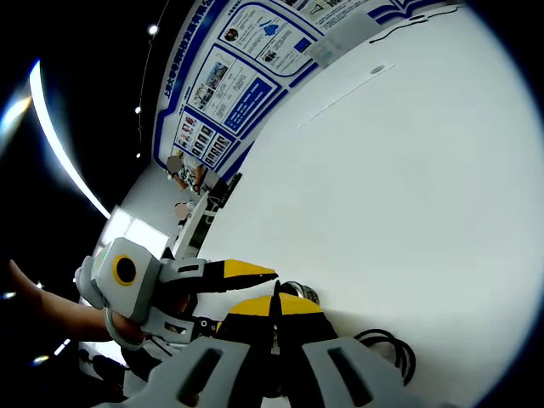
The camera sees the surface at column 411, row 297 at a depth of 3 inches.
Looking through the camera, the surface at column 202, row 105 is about 90 inches away.
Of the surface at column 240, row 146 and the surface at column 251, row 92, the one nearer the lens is the surface at column 251, row 92.
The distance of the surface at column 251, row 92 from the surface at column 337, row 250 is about 96 inches.
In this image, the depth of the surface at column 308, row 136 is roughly 14 inches.
